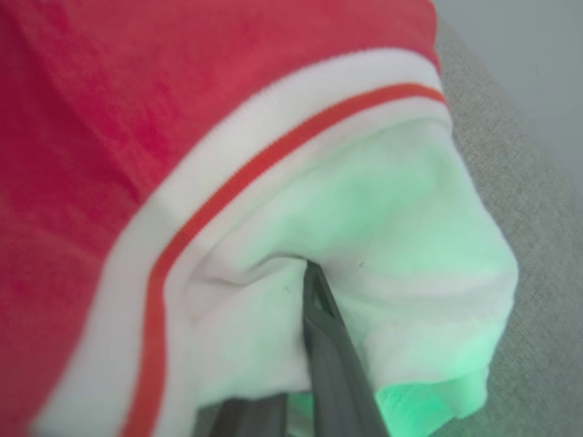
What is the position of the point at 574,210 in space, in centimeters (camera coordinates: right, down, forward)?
(12.5, -0.3, 12.6)

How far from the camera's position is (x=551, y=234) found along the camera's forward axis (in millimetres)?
119

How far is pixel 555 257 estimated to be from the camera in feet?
0.383

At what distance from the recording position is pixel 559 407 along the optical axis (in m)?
0.102

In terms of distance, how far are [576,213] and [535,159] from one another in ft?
0.100

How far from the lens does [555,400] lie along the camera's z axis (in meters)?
0.103

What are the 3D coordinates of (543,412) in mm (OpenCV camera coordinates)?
(89, 69, 100)

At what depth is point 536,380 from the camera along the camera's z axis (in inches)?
4.02

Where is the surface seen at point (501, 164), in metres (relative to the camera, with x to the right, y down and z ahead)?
(0.087, -0.022, 0.121)

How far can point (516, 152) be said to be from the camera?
0.124 metres

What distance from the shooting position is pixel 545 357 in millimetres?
105

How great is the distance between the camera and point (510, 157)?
12.3 centimetres

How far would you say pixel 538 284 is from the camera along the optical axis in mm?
111
